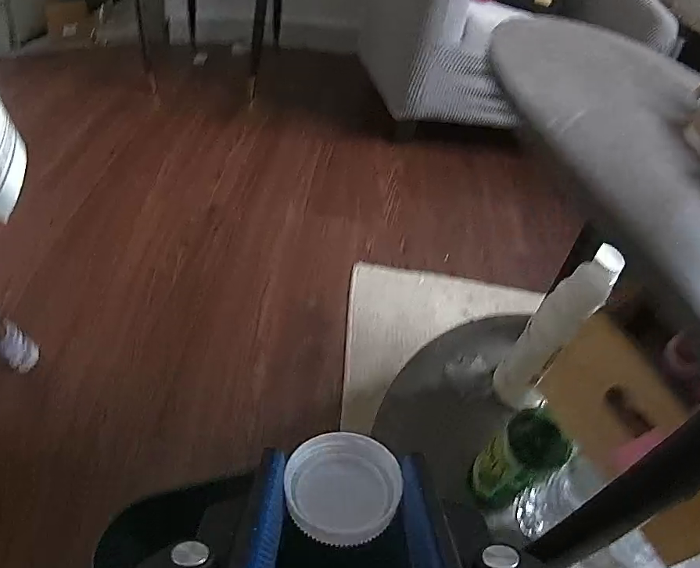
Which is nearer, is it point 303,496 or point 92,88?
point 303,496

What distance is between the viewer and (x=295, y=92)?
4.232ft

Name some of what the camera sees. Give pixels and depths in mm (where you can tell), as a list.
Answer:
- pale rug [410,309]: 779 mm
- clear plastic lid [343,485]

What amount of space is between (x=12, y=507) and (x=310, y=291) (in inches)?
22.07

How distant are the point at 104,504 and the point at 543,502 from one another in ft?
1.667

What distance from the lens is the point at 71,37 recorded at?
1.585m

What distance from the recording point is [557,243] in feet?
3.177

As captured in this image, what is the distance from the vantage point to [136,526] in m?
0.265

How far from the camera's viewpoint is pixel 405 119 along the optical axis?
3.516ft

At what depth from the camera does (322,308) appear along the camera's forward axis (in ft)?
2.482

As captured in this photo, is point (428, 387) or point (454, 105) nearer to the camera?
point (428, 387)

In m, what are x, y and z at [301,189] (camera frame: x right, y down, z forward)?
(-0.098, -0.194, 0.966)

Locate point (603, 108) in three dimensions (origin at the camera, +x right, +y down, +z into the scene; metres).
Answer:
(0.107, -0.078, 0.176)

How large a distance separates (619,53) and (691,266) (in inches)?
10.53

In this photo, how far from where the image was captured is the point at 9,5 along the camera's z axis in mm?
1434

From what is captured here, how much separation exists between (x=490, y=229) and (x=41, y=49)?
1930 mm

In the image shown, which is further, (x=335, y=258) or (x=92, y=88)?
(x=92, y=88)

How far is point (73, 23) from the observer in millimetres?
1545
